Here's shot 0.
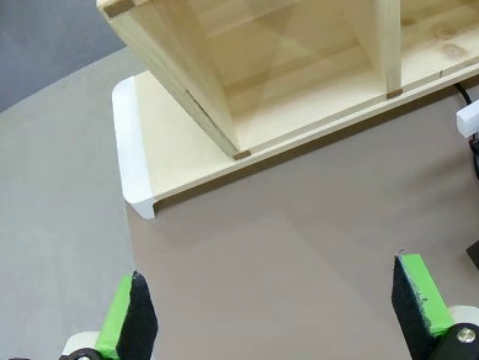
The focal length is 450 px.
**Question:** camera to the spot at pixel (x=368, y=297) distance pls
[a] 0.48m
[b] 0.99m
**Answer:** a

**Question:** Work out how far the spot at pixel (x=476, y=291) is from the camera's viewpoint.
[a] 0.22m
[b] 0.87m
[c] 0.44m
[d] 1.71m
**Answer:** c

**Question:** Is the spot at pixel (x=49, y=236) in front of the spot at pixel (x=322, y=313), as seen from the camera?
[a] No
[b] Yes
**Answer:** a

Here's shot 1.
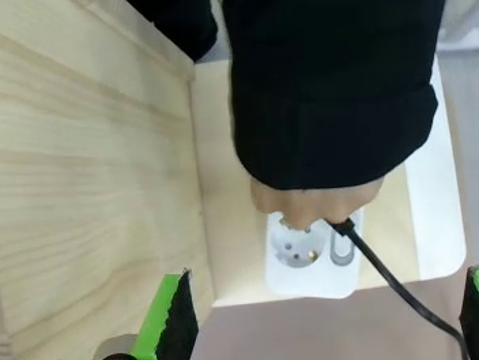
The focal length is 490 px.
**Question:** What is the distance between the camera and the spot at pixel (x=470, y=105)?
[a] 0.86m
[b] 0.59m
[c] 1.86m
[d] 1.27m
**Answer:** d

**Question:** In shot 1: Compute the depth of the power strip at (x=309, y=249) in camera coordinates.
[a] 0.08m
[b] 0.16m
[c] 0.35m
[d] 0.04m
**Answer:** c

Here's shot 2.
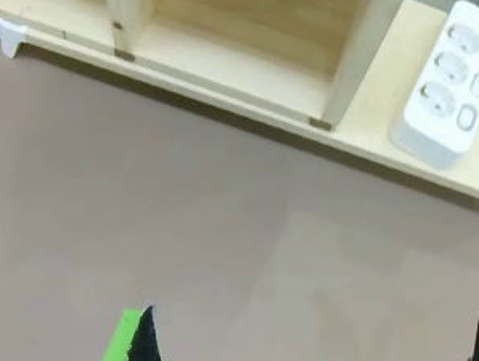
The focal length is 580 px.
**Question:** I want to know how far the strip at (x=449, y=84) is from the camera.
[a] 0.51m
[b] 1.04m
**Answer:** a

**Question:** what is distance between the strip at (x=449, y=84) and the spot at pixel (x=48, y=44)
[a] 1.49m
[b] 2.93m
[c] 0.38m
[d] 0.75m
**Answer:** c

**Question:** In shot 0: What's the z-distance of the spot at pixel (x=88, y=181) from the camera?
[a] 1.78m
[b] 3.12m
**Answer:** a

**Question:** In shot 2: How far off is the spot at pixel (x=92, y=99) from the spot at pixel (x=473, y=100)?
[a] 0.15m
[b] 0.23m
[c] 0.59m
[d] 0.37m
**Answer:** d

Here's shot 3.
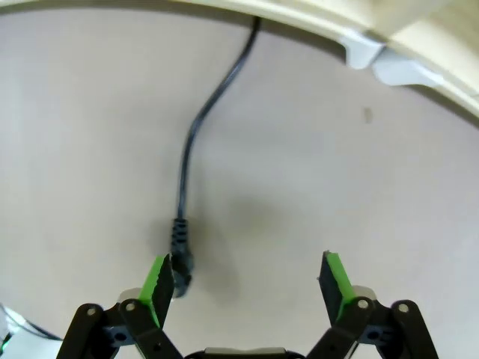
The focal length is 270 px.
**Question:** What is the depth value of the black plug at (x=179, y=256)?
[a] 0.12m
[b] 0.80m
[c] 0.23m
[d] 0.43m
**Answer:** c

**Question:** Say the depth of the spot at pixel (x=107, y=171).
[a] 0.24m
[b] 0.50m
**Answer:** a

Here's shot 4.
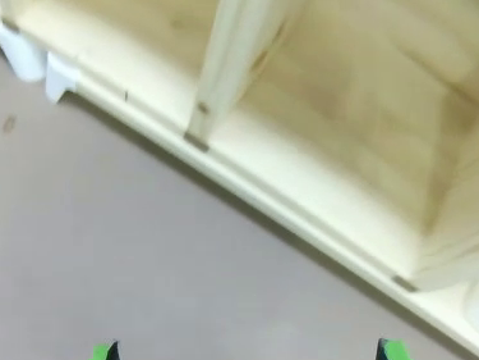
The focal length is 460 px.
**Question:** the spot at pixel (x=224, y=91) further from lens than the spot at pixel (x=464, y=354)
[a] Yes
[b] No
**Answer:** b

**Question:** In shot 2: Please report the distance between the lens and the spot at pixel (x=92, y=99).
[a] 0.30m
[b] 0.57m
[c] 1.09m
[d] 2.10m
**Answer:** b

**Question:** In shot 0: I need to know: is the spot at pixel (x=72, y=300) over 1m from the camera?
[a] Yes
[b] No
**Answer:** a

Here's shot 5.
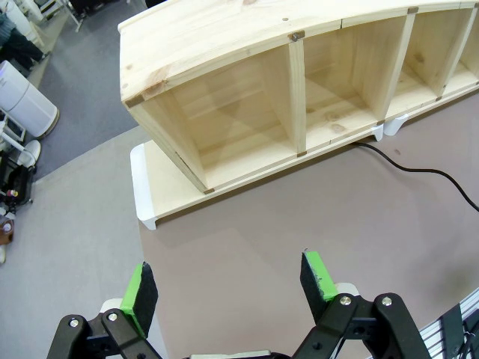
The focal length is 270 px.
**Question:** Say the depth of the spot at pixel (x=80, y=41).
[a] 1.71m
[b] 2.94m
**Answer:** b

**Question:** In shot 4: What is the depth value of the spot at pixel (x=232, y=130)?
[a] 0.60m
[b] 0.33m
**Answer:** b

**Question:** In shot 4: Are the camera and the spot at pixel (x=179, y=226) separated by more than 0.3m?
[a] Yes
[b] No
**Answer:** a

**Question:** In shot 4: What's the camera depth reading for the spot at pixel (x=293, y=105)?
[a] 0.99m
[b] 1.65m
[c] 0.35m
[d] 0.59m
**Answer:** c

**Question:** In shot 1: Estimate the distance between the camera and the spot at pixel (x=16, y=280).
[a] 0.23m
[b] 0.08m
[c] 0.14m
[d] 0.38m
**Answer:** c

